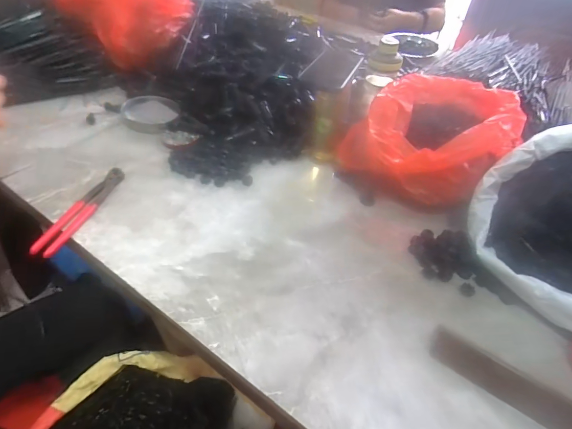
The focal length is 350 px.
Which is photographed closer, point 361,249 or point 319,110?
point 361,249

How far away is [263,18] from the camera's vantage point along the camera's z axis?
0.980 m

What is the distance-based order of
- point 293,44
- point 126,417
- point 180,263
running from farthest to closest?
1. point 293,44
2. point 126,417
3. point 180,263

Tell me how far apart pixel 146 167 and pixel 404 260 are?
19.74 inches

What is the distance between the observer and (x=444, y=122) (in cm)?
76.0

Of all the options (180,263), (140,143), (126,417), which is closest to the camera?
(180,263)

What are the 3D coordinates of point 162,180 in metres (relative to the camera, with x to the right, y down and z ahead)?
(-0.231, -0.064, 0.661)

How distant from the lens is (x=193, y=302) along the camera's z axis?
0.482 m

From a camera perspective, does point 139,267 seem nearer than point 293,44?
Yes

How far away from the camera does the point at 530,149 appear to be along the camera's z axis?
0.536 metres

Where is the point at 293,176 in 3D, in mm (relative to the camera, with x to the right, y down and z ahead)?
(15, -74, 685)

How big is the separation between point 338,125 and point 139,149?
16.14 inches

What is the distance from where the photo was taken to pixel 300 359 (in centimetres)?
43.1

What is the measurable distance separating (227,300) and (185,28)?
77.9 cm

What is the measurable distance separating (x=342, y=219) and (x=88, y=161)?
510mm

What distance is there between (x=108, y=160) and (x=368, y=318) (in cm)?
57.5

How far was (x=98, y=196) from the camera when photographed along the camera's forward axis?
614mm

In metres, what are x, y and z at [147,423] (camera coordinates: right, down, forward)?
(-0.246, 0.373, 0.626)

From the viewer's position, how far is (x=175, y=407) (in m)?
0.646

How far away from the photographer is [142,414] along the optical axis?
0.633 metres

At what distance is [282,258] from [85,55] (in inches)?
32.01

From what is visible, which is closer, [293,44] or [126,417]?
[126,417]

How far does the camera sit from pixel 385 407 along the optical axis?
15.72 inches
